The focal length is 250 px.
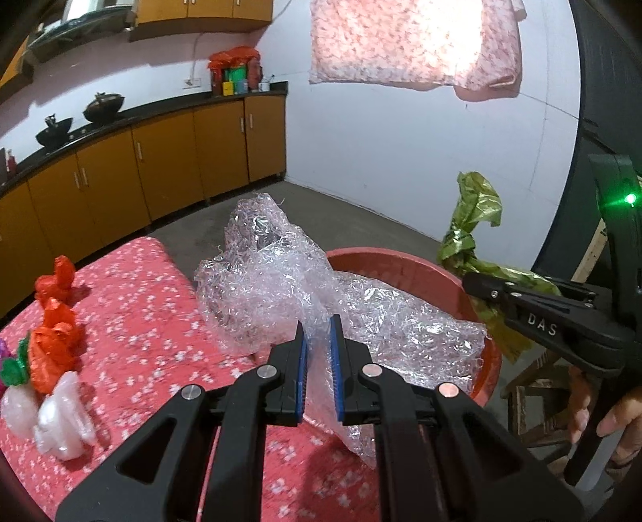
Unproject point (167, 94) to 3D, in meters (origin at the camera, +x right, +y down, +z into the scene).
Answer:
(-1.210, -1.318, 1.340)

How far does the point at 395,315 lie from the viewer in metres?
0.13

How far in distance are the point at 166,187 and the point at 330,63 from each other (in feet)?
4.32

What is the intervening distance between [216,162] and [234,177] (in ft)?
0.67

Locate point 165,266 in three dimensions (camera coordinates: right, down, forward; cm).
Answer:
(-22.8, 0.8, 31.2)

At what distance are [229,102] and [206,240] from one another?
948 millimetres

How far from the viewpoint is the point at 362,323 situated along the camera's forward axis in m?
0.13

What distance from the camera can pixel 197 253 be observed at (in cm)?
118.1

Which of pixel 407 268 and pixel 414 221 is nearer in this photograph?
pixel 407 268

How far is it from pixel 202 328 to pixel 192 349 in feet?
0.09

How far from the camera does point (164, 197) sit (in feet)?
4.35

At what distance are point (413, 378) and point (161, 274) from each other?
331 millimetres

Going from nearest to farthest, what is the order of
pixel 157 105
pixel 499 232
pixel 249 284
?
pixel 249 284
pixel 499 232
pixel 157 105

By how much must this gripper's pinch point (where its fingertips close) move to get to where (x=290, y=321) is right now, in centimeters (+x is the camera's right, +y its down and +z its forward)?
(-1.6, -0.2, -0.1)

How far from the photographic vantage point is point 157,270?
0.994 ft

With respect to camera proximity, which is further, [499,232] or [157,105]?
[157,105]

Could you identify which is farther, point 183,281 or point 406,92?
point 406,92

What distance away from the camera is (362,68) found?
1.11m

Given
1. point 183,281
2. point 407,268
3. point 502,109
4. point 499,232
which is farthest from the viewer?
point 499,232

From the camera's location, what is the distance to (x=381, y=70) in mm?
1039

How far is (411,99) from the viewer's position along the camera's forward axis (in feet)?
3.39

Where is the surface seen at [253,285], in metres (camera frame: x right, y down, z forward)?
(-0.040, 0.015, 0.142)

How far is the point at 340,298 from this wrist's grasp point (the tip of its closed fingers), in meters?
0.02

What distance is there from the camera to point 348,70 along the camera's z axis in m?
1.17

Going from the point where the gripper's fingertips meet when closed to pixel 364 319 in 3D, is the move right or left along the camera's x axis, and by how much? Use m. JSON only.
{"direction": "right", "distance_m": 0.023}

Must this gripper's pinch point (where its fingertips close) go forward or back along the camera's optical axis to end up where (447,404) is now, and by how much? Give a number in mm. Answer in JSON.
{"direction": "back", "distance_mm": 74}

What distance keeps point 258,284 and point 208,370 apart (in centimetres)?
12.1
